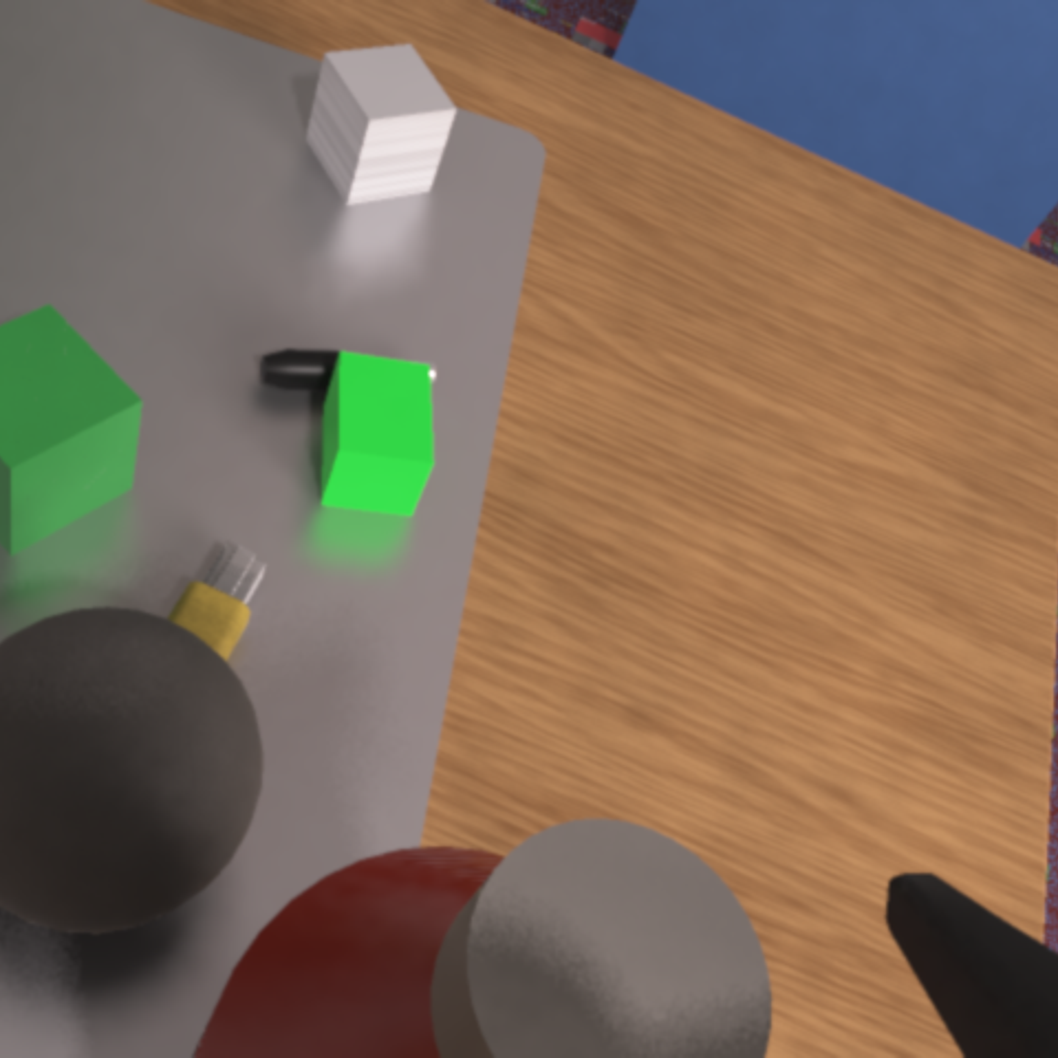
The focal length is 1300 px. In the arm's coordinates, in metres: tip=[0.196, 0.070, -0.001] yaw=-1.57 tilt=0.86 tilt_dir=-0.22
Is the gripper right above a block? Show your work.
Block: pixel (378, 435)
Going straight down, the gripper lands at: (432, 912)
Error right in the image ≈ 0.019 m, after correcting for the viewing angle (in raw pixels, the point is left of the landing spot)
Error up in the image ≈ 0.175 m
Image right, in the arm's axes = (cos(yaw), sin(yaw)) = (cos(-1.57), sin(-1.57)) = (0.001, -1.000)
Image up, in the arm's axes = (-sin(yaw), cos(yaw)) = (1.000, 0.001)
Move = error right × image right + error up × image up = 0.019 × (0.001, -1.000) + 0.175 × (1.000, 0.001) = (0.175, -0.019) m
Target = tip + move = (0.196, 0.070) + (0.175, -0.019) = (0.371, 0.051) m
Length of the move = √(0.175² + (-0.019)²) = 0.176 m
Lined up (within 0.02 m)? 0.176 ≥ 0.02, so no
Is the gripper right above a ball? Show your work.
Ball: pixel (95, 770)
Going straight down, the gripper lands at: (432, 912)
Error right in the image ≈ -0.040 m
Error up in the image ≈ 0.054 m
Image right, in the arm's axes = (cos(yaw), sin(yaw)) = (cos(-1.57), sin(-1.57)) = (0.001, -1.000)
Image up, in the arm's axes = (-sin(yaw), cos(yaw)) = (1.000, 0.001)
Move = error right × image right + error up × image up = -0.040 × (0.001, -1.000) + 0.054 × (1.000, 0.001) = (0.054, 0.040) m
Target = tip + move = (0.196, 0.070) + (0.054, 0.040) = (0.250, 0.110) m
Length of the move = √(0.054² + 0.040²) = 0.067 m
Lined up (within 0.02 m)? 0.067 ≥ 0.02, so no
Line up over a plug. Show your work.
Plug: pixel (221, 600)
Going straight down, the gripper lands at: (432, 912)
Error right in the image ≈ -0.017 m
Error up in the image ≈ 0.125 m
Image right, in the arm's axes = (cos(yaw), sin(yaw)) = (cos(-1.57), sin(-1.57)) = (0.001, -1.000)
Image up, in the arm's axes = (-sin(yaw), cos(yaw)) = (1.000, 0.001)
Move = error right × image right + error up × image up = -0.017 × (0.001, -1.000) + 0.125 × (1.000, 0.001) = (0.125, 0.017) m
Target = tip + move = (0.196, 0.070) + (0.125, 0.017) = (0.321, 0.087) m
Length of the move = √(0.125² + 0.017²) = 0.126 m
Lined up before the move (within 0.02 m)? 0.126 ≥ 0.02, so no
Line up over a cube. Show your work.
Cube: pixel (27, 426)
Going straight down, the gripper lands at: (432, 912)
Error right in the image ≈ -0.069 m
Error up in the image ≈ 0.151 m
Image right, in the arm's axes = (cos(yaw), sin(yaw)) = (cos(-1.57), sin(-1.57)) = (0.001, -1.000)
Image up, in the arm's axes = (-sin(yaw), cos(yaw)) = (1.000, 0.001)
Move = error right × image right + error up × image up = -0.069 × (0.001, -1.000) + 0.151 × (1.000, 0.001) = (0.151, 0.069) m
Target = tip + move = (0.196, 0.070) + (0.151, 0.069) = (0.347, 0.139) m
Length of the move = √(0.151² + 0.069²) = 0.166 m
Lined up before the move (within 0.02 m)? 0.166 ≥ 0.02, so no
